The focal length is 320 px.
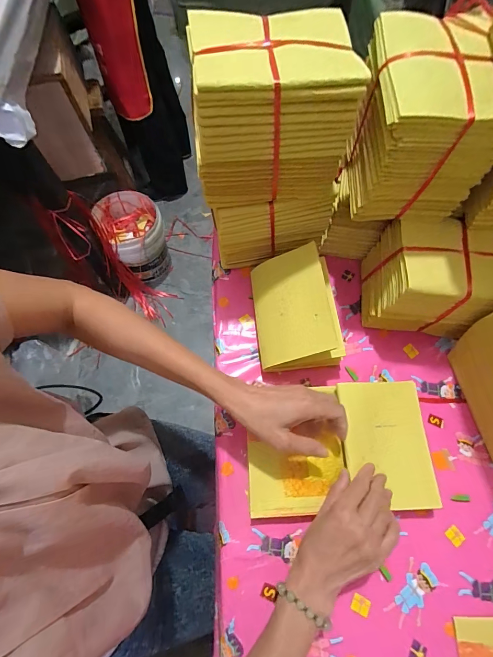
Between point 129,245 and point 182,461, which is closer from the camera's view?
point 182,461

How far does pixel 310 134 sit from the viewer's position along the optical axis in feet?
1.095

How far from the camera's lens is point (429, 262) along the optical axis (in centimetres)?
38.9

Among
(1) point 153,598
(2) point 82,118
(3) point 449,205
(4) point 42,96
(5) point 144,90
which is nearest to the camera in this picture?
(3) point 449,205

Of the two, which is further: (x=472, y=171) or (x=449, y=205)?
(x=449, y=205)

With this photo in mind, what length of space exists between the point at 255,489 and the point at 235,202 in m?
0.360

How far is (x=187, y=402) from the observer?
1.212 m

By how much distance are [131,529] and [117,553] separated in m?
0.023

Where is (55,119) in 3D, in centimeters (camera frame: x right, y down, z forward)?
(-55.9, -60.7, 98.8)

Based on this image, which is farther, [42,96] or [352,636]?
[42,96]

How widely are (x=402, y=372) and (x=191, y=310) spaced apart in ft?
3.340

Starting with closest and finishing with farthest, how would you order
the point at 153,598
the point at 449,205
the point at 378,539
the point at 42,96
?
the point at 378,539 → the point at 449,205 → the point at 153,598 → the point at 42,96

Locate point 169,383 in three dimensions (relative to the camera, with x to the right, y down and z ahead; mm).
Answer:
(-296, 219, 1238)

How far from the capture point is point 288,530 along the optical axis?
391 mm

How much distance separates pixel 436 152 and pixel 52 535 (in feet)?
1.523

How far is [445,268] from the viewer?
0.384m

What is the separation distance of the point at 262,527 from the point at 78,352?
3.543 feet

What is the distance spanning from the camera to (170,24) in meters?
2.152

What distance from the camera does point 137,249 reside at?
3.918 ft

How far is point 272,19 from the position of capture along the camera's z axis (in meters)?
0.336

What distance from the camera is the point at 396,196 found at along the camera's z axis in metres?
0.369

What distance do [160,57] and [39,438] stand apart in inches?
64.06

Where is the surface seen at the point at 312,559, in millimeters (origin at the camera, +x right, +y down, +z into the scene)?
(70, 242, 319)
